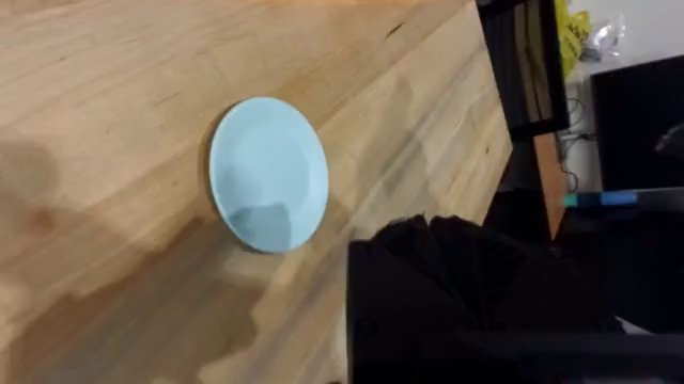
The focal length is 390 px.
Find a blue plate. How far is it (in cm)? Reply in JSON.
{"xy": [267, 174], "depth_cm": 28.7}
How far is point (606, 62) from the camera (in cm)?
193.5
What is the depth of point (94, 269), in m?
0.198
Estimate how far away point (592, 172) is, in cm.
215.6
